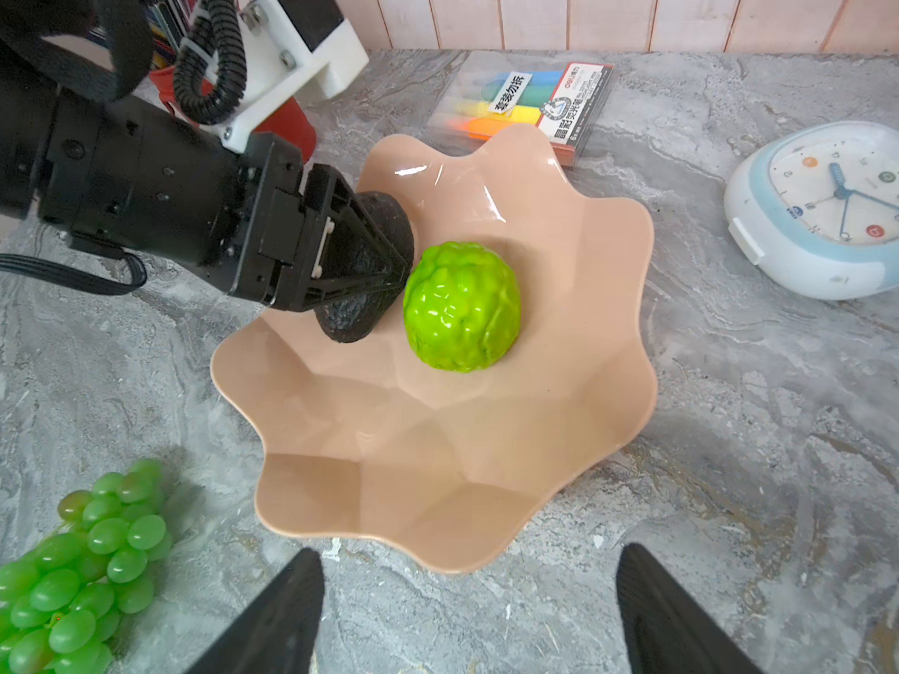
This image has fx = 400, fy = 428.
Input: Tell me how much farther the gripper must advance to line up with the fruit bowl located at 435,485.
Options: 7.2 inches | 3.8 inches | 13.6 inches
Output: 3.8 inches
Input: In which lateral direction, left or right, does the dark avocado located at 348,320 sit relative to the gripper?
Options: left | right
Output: left
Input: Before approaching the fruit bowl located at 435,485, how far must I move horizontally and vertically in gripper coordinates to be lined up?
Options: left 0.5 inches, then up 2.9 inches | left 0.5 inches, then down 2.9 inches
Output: left 0.5 inches, then down 2.9 inches
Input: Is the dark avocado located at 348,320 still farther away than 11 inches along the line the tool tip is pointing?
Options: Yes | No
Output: No
